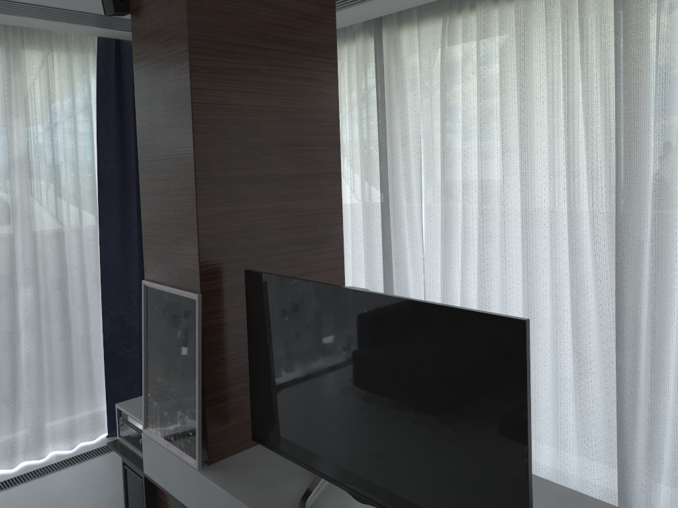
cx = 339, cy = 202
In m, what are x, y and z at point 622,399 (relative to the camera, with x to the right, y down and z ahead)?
(1.26, 0.88, 2.61)

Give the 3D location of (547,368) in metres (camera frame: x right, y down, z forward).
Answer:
(1.04, 0.83, 2.92)

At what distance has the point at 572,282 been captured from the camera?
272 centimetres

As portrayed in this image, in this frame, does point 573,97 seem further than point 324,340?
Yes

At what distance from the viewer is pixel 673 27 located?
2.33 metres

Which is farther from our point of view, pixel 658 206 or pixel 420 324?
pixel 658 206

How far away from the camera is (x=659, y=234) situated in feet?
7.88

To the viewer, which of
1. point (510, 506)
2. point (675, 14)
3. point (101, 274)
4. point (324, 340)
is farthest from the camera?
point (101, 274)

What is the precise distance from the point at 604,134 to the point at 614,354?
991mm

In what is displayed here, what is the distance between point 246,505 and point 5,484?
6.46 ft

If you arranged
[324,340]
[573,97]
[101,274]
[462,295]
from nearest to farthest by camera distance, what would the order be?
[324,340] < [573,97] < [462,295] < [101,274]

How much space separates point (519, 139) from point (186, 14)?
165 cm

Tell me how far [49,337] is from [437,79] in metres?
2.77

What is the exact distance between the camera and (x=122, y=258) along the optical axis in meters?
3.80

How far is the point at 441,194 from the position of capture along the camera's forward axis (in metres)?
3.21

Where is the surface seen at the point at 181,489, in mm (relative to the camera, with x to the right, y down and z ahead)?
(-655, 1193, 2427)

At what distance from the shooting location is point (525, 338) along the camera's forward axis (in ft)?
4.78

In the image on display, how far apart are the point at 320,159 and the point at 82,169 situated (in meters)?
1.78

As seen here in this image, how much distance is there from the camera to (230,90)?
240 cm

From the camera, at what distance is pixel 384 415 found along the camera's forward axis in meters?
1.83

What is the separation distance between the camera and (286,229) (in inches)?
103

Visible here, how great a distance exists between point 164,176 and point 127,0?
0.85 metres

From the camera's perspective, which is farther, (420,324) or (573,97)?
(573,97)
